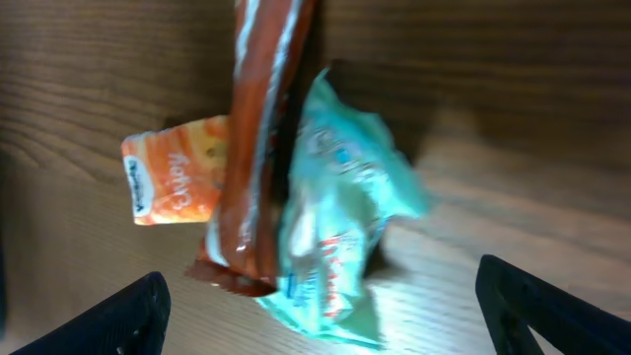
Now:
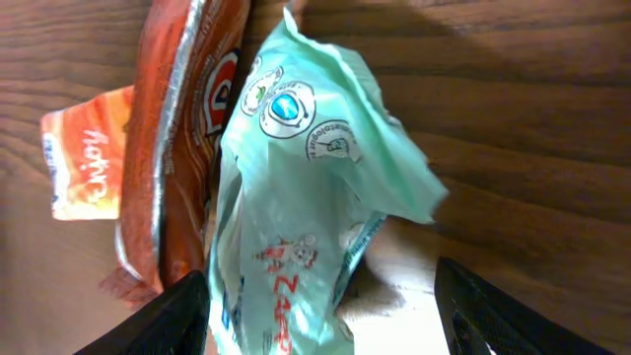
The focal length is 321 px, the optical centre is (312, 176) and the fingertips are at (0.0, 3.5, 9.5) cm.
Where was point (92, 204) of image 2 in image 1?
[176, 212]
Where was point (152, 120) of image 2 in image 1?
[247, 154]
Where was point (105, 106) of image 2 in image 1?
[188, 135]
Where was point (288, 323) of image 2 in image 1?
[335, 288]
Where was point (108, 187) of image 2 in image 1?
[192, 198]
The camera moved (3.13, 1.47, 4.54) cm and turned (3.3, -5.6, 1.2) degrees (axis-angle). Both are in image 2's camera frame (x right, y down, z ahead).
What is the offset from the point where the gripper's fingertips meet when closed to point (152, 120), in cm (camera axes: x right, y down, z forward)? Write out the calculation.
In image 1: (247, 154)
Lens distortion: small
With the camera's turn undone = (247, 154) rotated by (-3.3, 5.6, -1.2) degrees = (279, 174)
Disparity in x = 279 - 152 = 127 px
Pixels from centre = 279 - 312 = -33 px
Depth = (focal length * move right - pixels from centre * move ahead) / disparity = (321 * 3.13 - (-33) * 4.54) / 127 = (1004.73 - (-149.82)) / 127 = 1154.55 / 127 = 9.1 cm
Right of the camera = (x - centre x) * depth / focal length = (152 - 312) * 9.1 / 321 = -4.5 cm
Down from the camera = (y - centre y) * depth / focal length = (120 - 176) * 9.1 / 321 = -1.6 cm
From the fingertips = (right, down, depth) - fingertips = (-4.5, -1.6, 9.1) - (0.0, 3.5, 9.5) = (-4.5, -5.1, -0.4) cm
Is that point where the fingertips would close? no
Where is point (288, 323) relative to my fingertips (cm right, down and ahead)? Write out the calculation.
In image 1: (335, 288)
Lens distortion: small
With the camera's turn undone = (335, 288) rotated by (-3.3, 5.6, -1.2) degrees = (370, 310)
Disparity in x = 370 - 288 = 82 px
Pixels from centre = 370 - 312 = 58 px
Depth = (focal length * move right - pixels from centre * move ahead) / disparity = (321 * 3.13 - 58 * 4.54) / 82 = (1004.73 - 263.32) / 82 = 741.41 / 82 = 9.0 cm
Right of the camera = (x - centre x) * depth / focal length = (288 - 312) * 9.0 / 321 = -0.7 cm
Down from the camera = (y - centre y) * depth / focal length = (323 - 176) * 9.0 / 321 = 4.1 cm
From the fingertips = (right, down, depth) - fingertips = (-0.7, 4.1, 9.0) - (0.0, 3.5, 9.5) = (-0.7, 0.6, -0.5) cm
Is that point where the fingertips would close? yes
